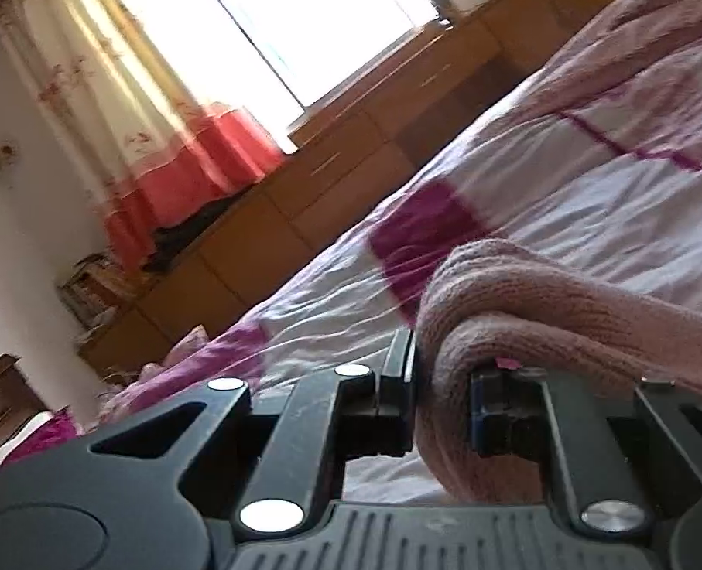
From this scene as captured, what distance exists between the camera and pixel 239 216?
246.7 centimetres

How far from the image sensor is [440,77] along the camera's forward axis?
2.320m

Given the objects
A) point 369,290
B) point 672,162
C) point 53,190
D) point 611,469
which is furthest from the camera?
point 53,190

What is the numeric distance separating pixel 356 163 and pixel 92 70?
55.88 inches

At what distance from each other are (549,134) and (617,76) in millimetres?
159

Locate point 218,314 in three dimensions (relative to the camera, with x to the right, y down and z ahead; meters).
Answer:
(-0.586, 0.137, 2.516)

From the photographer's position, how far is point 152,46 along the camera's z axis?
2495 mm

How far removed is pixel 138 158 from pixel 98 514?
9.056 feet

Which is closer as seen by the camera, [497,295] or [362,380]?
[362,380]

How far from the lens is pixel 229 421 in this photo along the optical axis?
0.275ft

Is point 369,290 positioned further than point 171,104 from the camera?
No

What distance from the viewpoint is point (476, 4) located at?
2.610 m

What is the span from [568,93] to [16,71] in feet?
9.622

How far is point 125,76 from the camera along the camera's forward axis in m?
2.545

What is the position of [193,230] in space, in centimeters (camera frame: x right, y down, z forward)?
(-71.3, -23.2, 254.3)

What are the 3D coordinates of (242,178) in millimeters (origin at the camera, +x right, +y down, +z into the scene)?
(-501, -474, 2581)

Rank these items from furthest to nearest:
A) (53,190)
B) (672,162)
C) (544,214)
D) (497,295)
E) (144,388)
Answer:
(53,190) > (144,388) > (544,214) > (672,162) > (497,295)

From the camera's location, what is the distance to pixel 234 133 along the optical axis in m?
2.587

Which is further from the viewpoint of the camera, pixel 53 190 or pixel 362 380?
pixel 53 190

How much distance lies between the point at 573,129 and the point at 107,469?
35.42 inches

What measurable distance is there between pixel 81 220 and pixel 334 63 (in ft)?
5.129

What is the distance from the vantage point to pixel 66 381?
2412 millimetres

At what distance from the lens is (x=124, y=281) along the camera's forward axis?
8.940 ft
